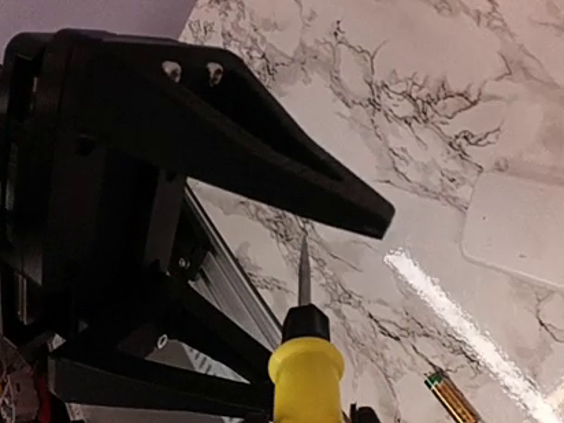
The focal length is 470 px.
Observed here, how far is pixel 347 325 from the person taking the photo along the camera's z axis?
0.33 m

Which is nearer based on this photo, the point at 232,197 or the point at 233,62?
the point at 233,62

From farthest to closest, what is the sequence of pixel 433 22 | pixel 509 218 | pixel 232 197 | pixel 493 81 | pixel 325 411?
pixel 232 197
pixel 433 22
pixel 493 81
pixel 509 218
pixel 325 411

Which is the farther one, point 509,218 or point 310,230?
point 310,230

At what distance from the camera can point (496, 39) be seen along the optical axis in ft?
0.85

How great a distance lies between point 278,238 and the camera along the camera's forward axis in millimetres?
392

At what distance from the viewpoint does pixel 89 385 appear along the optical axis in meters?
0.13

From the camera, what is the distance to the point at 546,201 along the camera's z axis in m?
0.22

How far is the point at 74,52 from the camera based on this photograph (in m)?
0.09

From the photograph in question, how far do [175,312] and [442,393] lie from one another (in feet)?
0.60

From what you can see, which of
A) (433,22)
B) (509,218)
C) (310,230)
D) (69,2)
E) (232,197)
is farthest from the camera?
(69,2)

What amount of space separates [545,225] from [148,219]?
0.19m

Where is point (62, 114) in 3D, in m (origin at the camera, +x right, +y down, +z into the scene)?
(-0.050, -0.022, 0.099)

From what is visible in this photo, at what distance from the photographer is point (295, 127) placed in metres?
0.13

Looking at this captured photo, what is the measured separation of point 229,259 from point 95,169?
0.33 metres

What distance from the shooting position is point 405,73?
0.31m

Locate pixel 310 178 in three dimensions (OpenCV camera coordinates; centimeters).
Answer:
(0.6, -0.7, 10.3)

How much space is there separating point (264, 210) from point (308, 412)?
12.67 inches

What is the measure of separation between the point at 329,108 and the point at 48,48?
0.924 feet

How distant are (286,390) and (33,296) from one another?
87mm

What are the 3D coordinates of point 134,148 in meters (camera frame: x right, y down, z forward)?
(-0.033, -0.014, 0.100)

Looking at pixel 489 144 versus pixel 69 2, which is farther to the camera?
pixel 69 2

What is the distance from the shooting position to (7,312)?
132 mm
